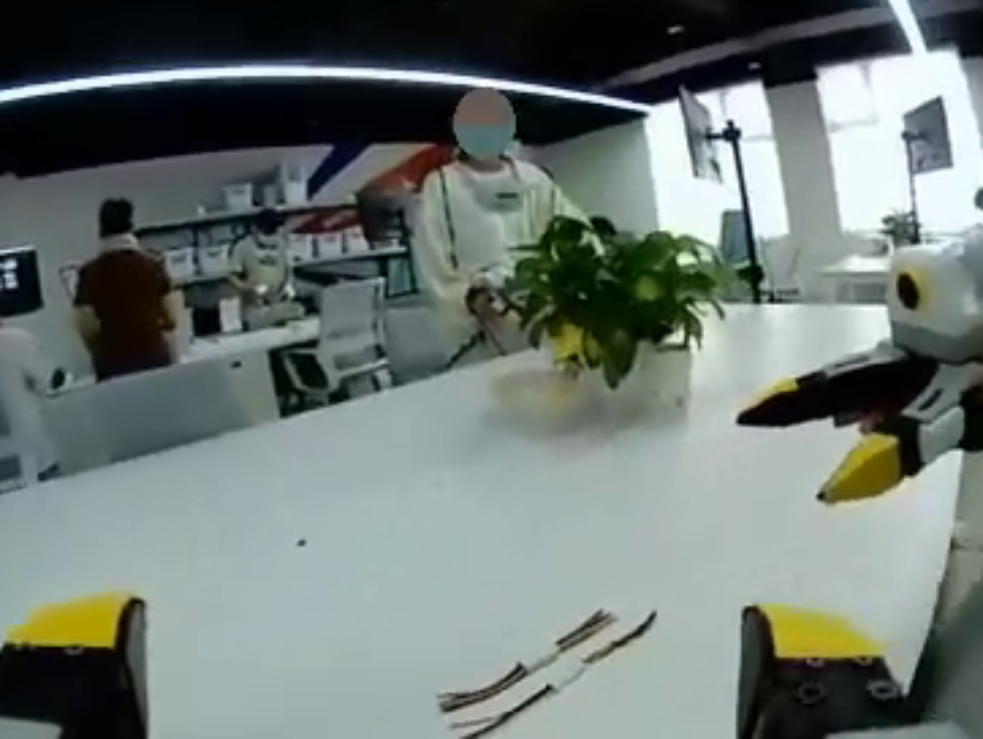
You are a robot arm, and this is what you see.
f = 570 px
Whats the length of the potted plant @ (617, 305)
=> Somewhere around 1.0 ft.
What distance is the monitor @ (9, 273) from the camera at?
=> About 8.1 ft from the camera.
